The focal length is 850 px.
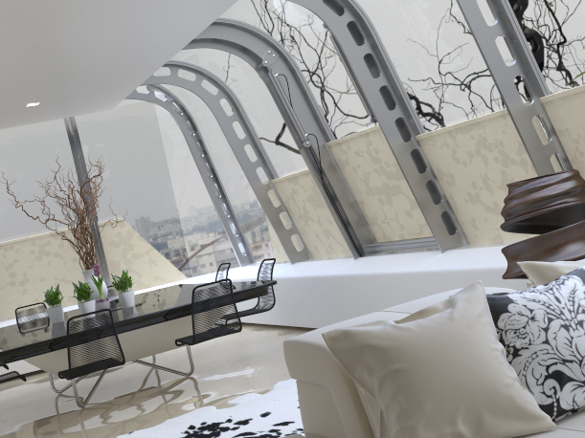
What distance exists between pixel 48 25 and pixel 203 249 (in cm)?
619

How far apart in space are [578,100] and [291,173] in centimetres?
451

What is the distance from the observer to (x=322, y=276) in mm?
8708

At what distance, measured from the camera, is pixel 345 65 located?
7.02 metres

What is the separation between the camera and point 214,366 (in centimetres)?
839

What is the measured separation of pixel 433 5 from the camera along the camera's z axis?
6.21 m

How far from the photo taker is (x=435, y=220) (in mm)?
7133

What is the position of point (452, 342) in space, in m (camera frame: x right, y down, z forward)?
(0.52, 0.40, 2.74)

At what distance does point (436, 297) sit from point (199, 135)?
7.92 meters

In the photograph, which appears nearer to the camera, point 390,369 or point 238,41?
point 390,369

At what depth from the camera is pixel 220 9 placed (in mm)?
6235

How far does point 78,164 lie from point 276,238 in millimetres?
2629

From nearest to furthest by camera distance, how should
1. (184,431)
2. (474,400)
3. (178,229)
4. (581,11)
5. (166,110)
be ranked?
(474,400)
(581,11)
(184,431)
(166,110)
(178,229)

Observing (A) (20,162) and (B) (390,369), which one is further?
(A) (20,162)

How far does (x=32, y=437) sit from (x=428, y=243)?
12.1ft

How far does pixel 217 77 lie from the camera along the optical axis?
9.64 m

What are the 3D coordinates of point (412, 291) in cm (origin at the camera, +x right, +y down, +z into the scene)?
(102, 62, 721)

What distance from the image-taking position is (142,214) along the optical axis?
11343mm

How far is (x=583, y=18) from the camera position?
514 cm

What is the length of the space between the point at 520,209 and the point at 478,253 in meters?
1.91

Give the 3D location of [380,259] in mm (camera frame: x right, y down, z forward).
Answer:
(837, 385, 8033)

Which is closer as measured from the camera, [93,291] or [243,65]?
[93,291]

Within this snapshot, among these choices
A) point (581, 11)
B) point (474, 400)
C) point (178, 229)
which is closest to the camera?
point (474, 400)
